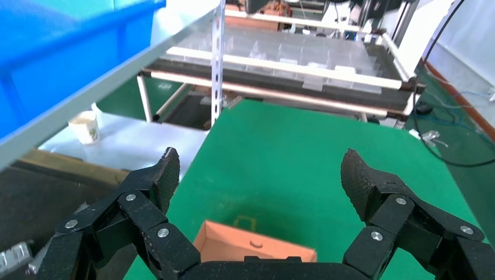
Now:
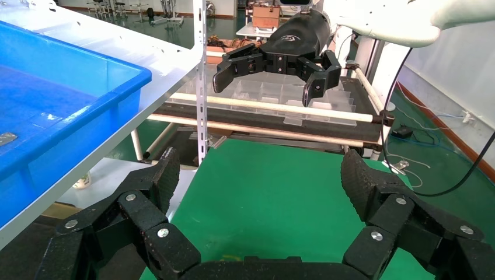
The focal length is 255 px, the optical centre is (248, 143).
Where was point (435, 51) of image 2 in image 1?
[468, 22]
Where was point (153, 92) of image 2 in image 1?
[166, 30]
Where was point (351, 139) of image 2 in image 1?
[375, 106]
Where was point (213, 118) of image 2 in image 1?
[227, 78]
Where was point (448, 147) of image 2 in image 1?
[469, 126]
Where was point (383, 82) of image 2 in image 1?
[410, 51]
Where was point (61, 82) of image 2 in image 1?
[61, 12]
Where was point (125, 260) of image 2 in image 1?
hidden
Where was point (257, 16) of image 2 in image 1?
out of view
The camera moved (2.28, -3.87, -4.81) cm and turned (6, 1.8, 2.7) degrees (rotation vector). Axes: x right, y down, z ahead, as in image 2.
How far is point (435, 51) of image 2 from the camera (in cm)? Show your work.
Same point in image 1: (468, 22)
Lens distortion: small
With the camera's turn undone = (468, 22) rotated by (-6, -1.8, -2.7) degrees = (440, 47)
Parallax in x = 440 - 435 = 5 px, too small to triangulate
Estimated depth: about 283.6 cm
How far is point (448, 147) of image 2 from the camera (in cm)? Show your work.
Same point in image 1: (469, 126)
Lens distortion: small
With the camera's turn undone = (469, 126) rotated by (-6, -1.8, -2.7) degrees = (454, 143)
Parallax in x = 454 - 448 = 6 px, too small to triangulate
Estimated depth: about 241.8 cm
